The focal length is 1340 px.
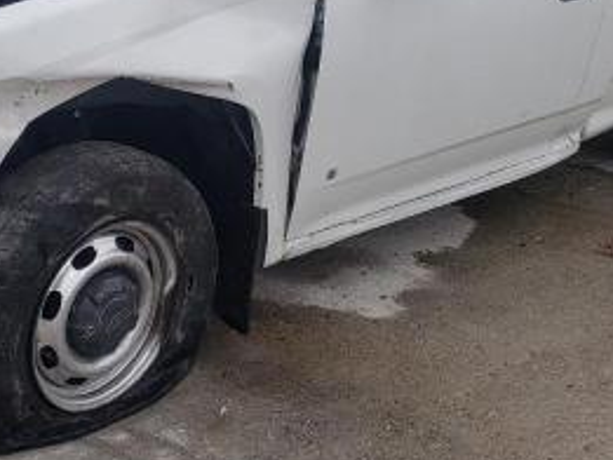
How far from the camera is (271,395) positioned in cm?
381

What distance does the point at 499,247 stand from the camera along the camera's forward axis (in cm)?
510

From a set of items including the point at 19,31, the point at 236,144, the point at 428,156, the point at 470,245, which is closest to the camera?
the point at 19,31

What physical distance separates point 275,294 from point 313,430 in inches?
33.3

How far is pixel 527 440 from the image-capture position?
377cm

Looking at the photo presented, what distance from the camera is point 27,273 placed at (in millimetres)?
3027

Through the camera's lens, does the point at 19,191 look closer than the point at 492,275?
Yes

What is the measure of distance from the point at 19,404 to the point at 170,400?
611 mm

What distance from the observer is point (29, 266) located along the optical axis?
3.02 metres

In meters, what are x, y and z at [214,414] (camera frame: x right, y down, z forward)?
(-0.25, 0.50, 3.67)

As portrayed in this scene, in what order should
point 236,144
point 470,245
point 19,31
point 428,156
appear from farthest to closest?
1. point 470,245
2. point 428,156
3. point 236,144
4. point 19,31

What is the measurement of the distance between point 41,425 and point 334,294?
1.44m

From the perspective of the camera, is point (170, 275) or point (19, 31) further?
point (170, 275)

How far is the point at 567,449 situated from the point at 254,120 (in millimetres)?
1248

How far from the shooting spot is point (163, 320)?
3536mm

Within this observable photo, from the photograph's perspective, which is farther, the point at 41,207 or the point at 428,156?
the point at 428,156

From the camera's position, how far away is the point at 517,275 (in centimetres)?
488

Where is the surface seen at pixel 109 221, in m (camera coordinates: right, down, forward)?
(-0.47, -0.02, 3.18)

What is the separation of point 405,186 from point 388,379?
593 millimetres

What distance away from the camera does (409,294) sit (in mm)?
4590

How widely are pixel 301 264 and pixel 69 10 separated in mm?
2001

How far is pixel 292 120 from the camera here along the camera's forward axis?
3.51 meters

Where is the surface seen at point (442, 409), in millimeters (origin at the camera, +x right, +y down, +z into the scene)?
(377, 502, 3870)
